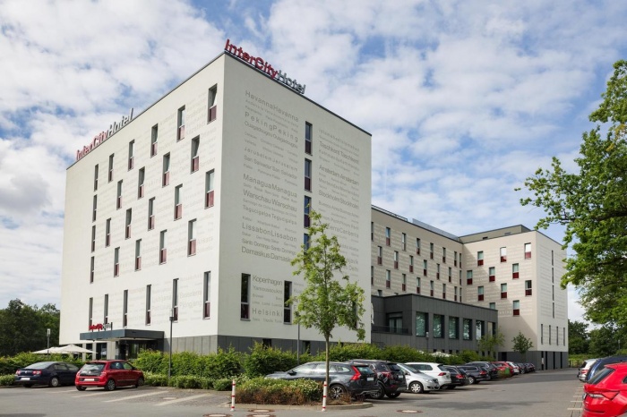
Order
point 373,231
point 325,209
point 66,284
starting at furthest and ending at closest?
1. point 373,231
2. point 66,284
3. point 325,209

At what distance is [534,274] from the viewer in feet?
246

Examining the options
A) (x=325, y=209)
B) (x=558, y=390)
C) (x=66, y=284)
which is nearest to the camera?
(x=558, y=390)

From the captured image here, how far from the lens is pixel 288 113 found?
39.9 metres

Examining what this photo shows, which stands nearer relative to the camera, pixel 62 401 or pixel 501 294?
pixel 62 401

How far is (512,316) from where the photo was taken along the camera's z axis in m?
76.3

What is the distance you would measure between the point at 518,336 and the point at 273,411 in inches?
2301

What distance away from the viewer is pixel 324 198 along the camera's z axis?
42.0 metres

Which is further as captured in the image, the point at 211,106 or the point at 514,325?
the point at 514,325

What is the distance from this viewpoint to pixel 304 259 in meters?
25.5

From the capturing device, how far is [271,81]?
128 ft

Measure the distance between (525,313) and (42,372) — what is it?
189 ft

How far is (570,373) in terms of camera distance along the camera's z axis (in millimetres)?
63969

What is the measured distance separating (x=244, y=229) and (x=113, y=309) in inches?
567

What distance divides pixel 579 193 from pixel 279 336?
17982 mm

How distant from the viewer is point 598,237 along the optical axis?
2692 centimetres

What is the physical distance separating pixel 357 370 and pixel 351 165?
74.5ft

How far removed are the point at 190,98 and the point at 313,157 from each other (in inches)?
340

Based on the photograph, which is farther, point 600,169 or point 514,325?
point 514,325

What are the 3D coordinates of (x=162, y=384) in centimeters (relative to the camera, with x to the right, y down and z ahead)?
(-760, 886, 3234)

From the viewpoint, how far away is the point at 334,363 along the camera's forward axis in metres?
24.7

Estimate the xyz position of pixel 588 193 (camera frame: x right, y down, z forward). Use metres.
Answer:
(11.98, -0.64, 27.95)

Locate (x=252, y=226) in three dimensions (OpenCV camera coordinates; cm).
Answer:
(-345, 103, 3616)
